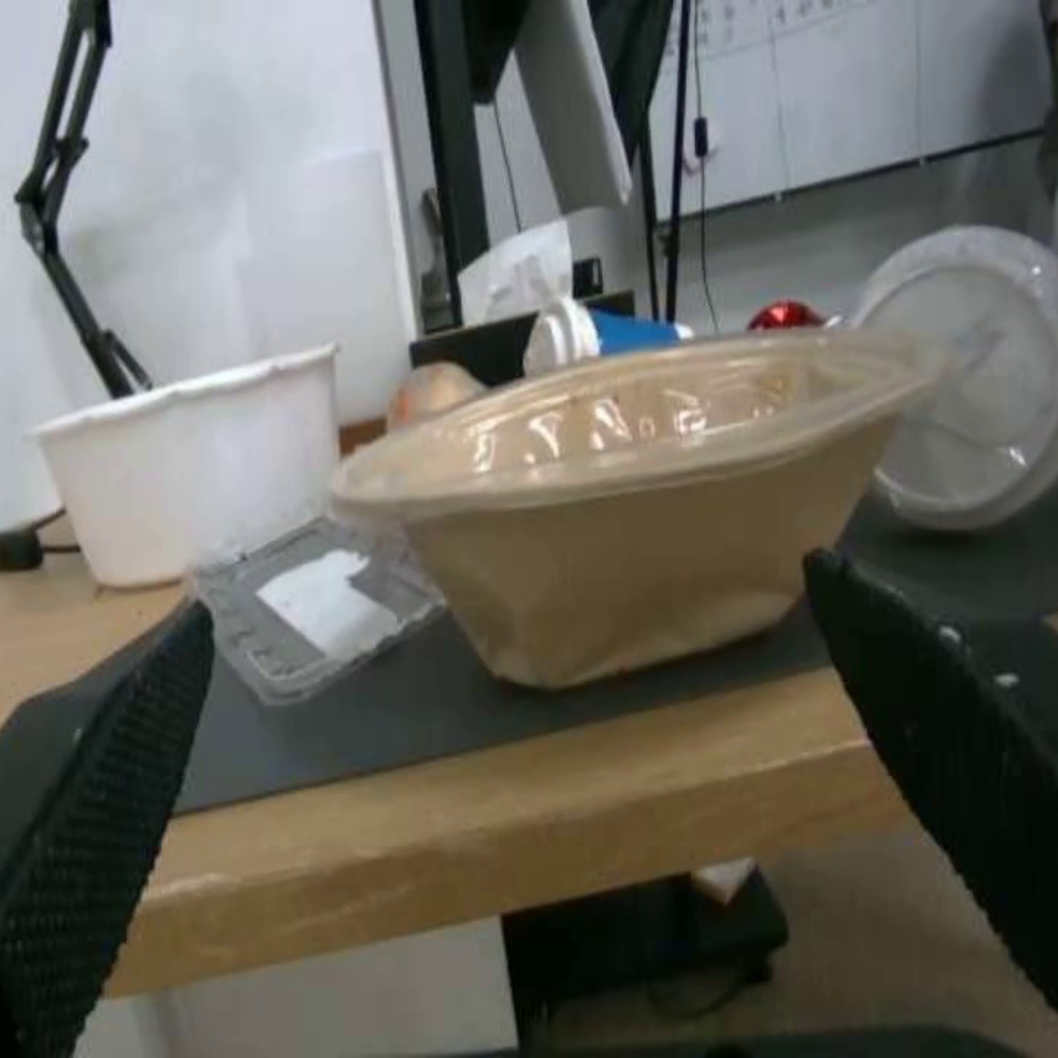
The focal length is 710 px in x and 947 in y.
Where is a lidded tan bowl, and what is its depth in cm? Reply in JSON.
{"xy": [637, 501], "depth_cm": 19.2}
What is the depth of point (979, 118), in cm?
247.1
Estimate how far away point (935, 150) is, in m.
2.489
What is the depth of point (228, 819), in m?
0.220
